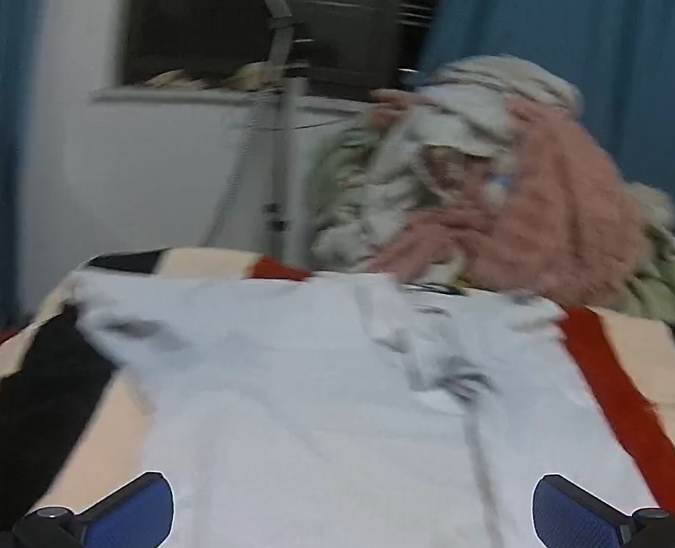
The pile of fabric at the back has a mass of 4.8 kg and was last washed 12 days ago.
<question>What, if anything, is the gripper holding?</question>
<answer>The gripper does not appear to be holding anything.</answer>
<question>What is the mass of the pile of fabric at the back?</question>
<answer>The mass of the pile of fabric is 4.8 kg.</answer>
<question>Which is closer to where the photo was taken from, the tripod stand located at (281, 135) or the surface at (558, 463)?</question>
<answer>The surface at (558, 463)</answer>
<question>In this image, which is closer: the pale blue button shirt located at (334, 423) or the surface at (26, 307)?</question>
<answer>The pale blue button shirt located at (334, 423)</answer>
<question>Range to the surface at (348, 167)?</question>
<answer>1.51 m</answer>
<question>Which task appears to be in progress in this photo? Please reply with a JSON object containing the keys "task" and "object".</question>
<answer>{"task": "folding or laying out clothing", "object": "white shirt"}</answer>
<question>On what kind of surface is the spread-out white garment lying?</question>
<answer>It is lying on a surface covered with a fabric patterned in black, cream and red.</answer>
